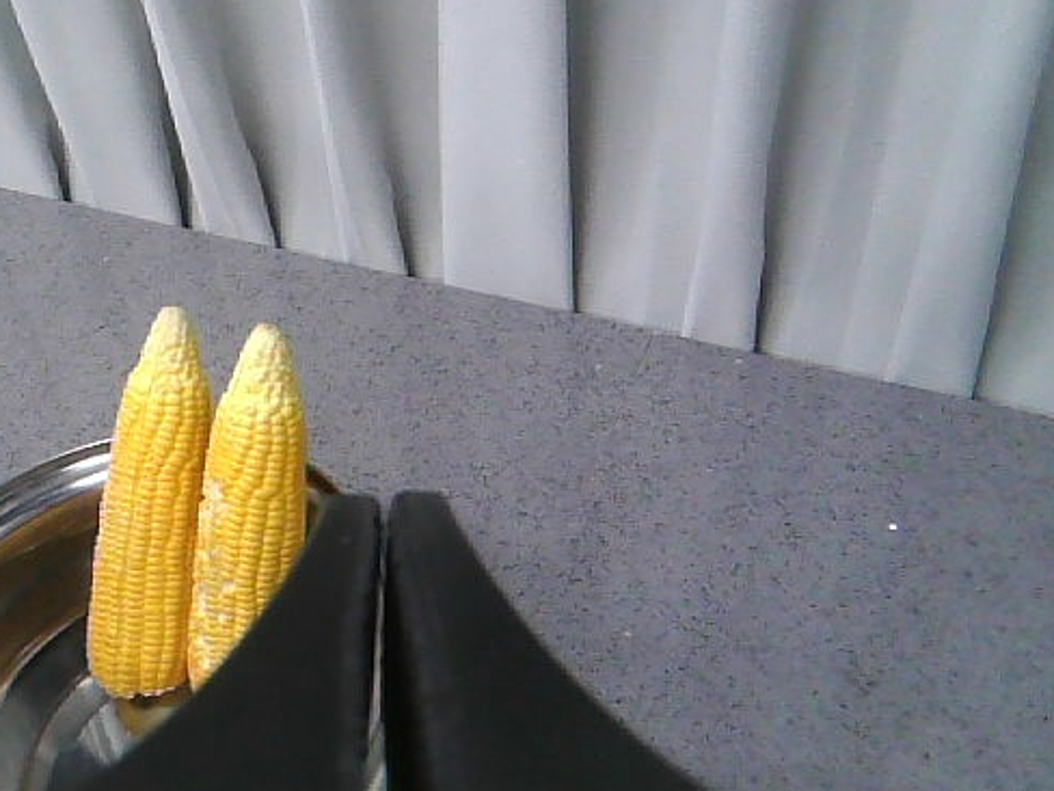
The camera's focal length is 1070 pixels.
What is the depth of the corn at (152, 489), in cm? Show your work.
Real size: about 17.8 cm
Opposite edges: (133, 694), (169, 308)
Size in pixels = sqrt((169 - 133)^2 + (694 - 308)^2) = 388 px
Distance from the camera = focal length * real size / size in pixels = 1070 * 17.8 / 388 = 49.1 cm
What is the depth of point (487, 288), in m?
0.80
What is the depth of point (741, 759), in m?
0.51
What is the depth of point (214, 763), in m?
0.07
